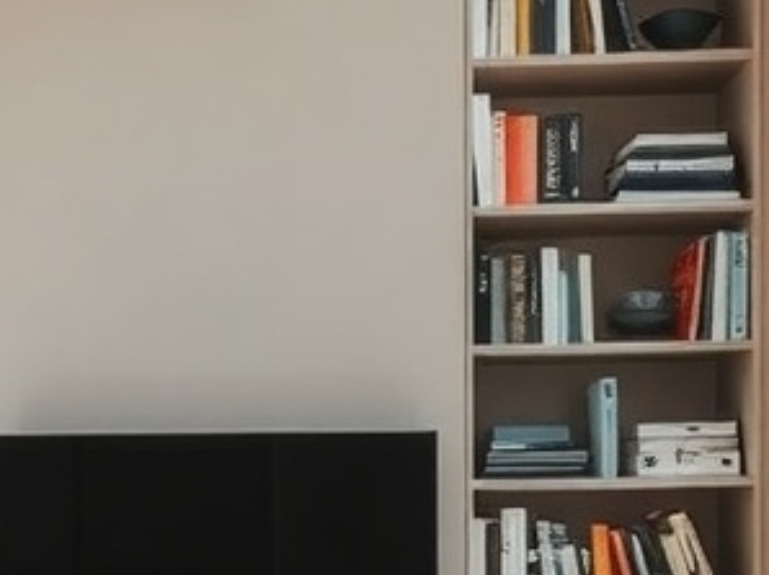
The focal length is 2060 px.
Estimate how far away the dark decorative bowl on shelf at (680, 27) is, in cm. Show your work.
Edge pixels: (638, 30), (722, 30)
Physical span: about 20.5 cm
Span in pixels = 722 - 638 = 84 px
Depth = focal length * physical span / span in pixels = 2060 * 20.5 / 84 = 502.7 cm
